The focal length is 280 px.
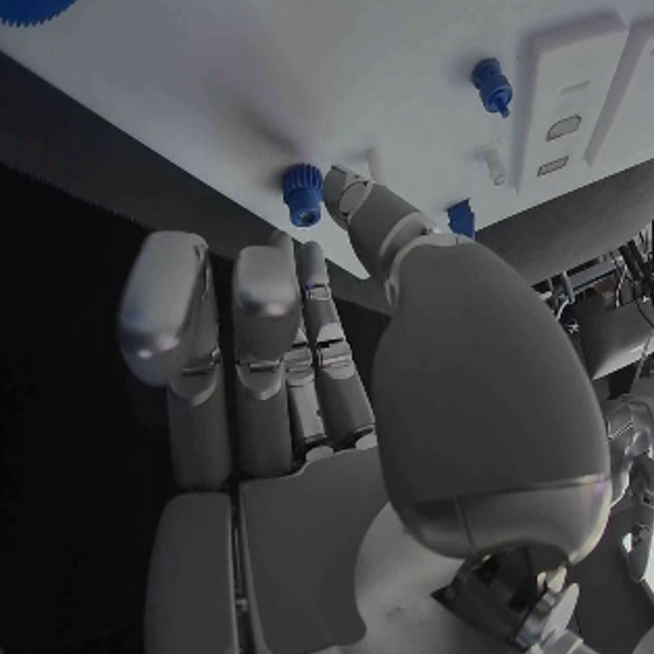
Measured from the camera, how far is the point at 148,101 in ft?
0.27

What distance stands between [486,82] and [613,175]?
241 millimetres

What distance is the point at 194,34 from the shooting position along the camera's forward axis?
66mm

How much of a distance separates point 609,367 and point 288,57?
5.565 ft

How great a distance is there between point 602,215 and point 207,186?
0.46 meters

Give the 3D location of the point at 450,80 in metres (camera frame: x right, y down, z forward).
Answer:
(0.050, -0.084, 0.091)

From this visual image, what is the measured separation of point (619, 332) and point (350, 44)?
1.69m

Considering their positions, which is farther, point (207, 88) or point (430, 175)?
point (430, 175)

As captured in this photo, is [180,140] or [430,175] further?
[430,175]

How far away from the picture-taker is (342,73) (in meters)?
0.09

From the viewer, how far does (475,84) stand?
0.293ft

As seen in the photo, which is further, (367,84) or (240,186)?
(240,186)

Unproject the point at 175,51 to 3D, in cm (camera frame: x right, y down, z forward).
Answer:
(-5.5, -7.0, 6.9)

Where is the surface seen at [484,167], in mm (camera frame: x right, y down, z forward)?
(99, -81, 147)

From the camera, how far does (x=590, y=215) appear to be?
0.24 metres

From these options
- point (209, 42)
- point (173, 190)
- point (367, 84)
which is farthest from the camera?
point (173, 190)

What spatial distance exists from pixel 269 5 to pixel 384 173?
0.321 feet

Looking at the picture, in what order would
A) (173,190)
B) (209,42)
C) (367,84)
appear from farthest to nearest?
(173,190) > (367,84) > (209,42)

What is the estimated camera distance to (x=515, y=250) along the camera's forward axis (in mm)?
310

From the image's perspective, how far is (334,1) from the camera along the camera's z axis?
0.207ft

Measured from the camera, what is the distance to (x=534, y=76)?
0.08 m

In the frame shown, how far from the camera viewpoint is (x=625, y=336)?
0.88 m

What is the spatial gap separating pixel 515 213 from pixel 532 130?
135 millimetres
